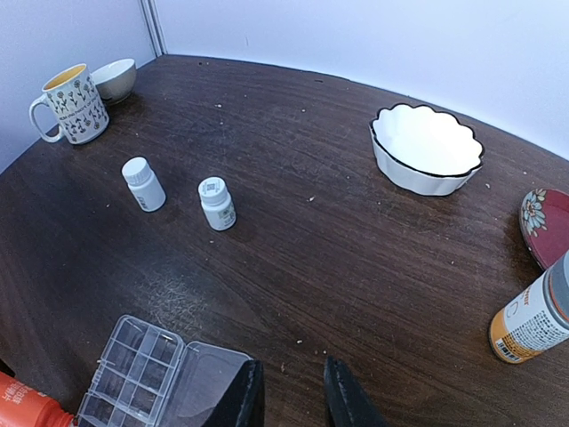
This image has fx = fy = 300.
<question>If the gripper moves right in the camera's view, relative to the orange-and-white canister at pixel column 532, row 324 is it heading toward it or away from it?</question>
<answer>Toward it.</answer>
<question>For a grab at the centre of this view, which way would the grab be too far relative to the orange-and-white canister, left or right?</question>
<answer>Left.</answer>
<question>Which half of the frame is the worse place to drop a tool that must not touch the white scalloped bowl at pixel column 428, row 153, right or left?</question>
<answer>Right.</answer>
